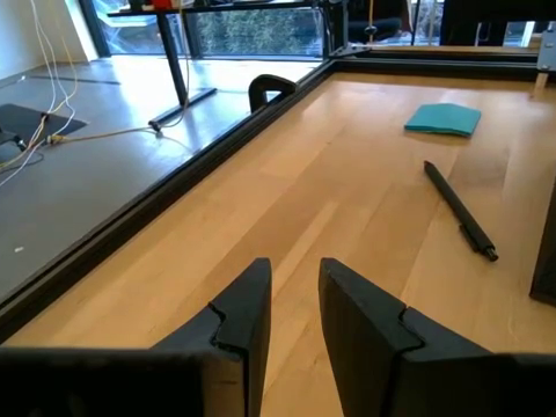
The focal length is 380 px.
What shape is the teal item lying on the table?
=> It is flat and roughly square.
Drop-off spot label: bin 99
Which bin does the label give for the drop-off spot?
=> Bin 99
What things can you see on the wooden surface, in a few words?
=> A black pen and a folded-looking teal square
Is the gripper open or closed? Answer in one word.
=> Open
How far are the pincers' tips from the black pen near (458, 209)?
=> 10.5 inches
